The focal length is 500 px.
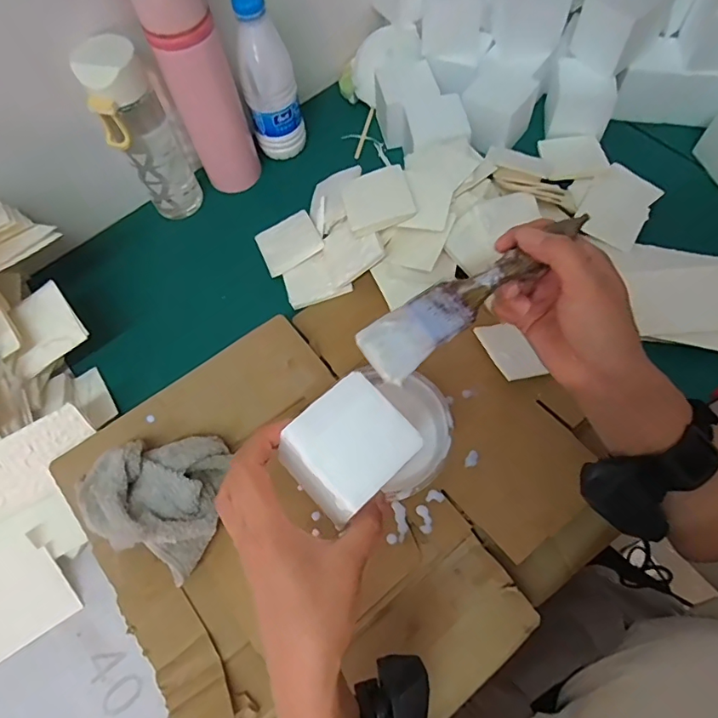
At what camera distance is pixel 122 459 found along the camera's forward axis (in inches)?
15.89

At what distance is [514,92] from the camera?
0.579 meters

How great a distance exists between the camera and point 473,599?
386 millimetres

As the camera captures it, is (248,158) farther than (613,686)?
Yes

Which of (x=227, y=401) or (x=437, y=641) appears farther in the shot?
(x=227, y=401)

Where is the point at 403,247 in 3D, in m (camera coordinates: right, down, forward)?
(0.046, -0.116, 0.519)

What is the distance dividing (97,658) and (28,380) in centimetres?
25.8

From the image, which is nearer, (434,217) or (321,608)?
(321,608)

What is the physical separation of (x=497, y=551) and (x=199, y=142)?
1.732 feet

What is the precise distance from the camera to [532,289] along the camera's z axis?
364 mm

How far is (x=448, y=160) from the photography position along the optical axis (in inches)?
20.61

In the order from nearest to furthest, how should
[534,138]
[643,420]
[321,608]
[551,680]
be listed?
[321,608] < [643,420] < [551,680] < [534,138]

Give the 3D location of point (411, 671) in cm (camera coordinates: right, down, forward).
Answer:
(3.3, 19.8, 31.2)

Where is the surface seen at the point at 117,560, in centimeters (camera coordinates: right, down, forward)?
(-21.5, 17.9, 44.1)

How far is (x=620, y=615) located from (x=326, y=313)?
41.0cm

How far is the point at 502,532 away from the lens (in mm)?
416

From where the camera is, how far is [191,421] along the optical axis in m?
0.473

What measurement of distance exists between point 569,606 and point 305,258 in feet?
1.490

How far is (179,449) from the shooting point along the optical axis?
428mm

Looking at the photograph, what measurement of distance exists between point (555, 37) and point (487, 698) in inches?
27.29

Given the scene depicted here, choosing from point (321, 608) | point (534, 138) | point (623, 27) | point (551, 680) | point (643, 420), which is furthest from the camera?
point (534, 138)

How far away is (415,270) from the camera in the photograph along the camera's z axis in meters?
0.513

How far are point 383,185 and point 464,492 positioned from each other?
1.026 ft
